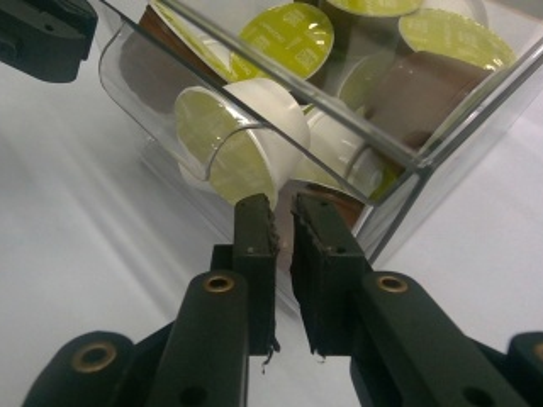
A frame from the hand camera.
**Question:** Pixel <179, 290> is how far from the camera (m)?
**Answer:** 0.178 m.

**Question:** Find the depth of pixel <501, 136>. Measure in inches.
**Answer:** 10.1 in.

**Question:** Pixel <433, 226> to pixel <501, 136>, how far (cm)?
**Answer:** 9.7 cm.

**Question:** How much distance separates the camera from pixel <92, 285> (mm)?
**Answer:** 176 mm.

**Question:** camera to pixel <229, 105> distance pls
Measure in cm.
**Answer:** 11.8 cm.

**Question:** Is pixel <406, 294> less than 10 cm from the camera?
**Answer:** Yes.

